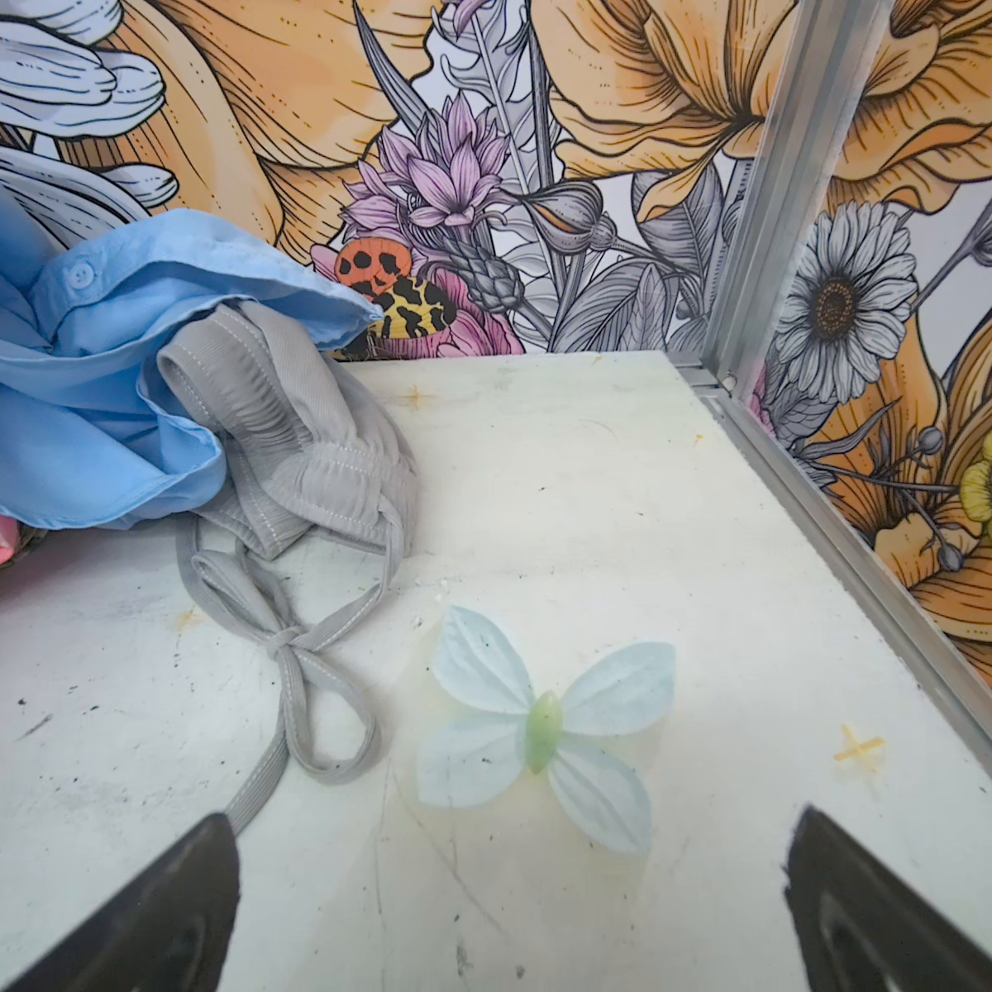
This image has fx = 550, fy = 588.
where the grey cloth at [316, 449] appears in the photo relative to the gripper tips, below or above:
above
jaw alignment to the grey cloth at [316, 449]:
3.3 inches left, 0.2 inches up
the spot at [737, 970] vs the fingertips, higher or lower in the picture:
lower
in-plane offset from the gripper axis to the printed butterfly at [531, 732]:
0.4 inches right, 3.0 inches down
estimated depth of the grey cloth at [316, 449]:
9.7 inches
